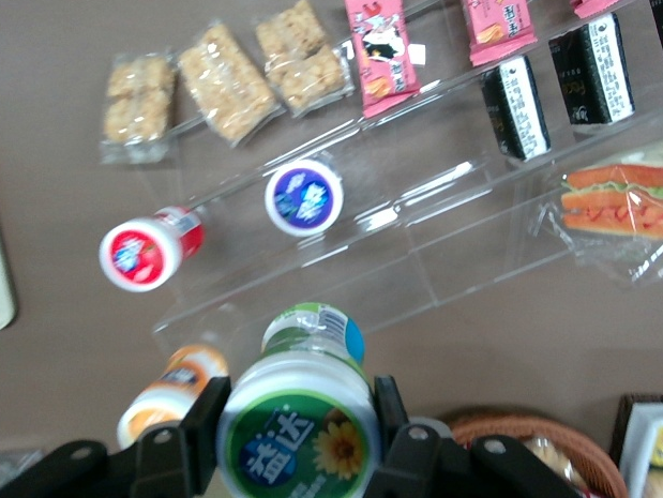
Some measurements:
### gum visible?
yes

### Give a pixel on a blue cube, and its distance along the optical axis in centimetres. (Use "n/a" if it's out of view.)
n/a

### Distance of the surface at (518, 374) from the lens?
51 centimeters

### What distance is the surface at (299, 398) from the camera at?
13 centimeters

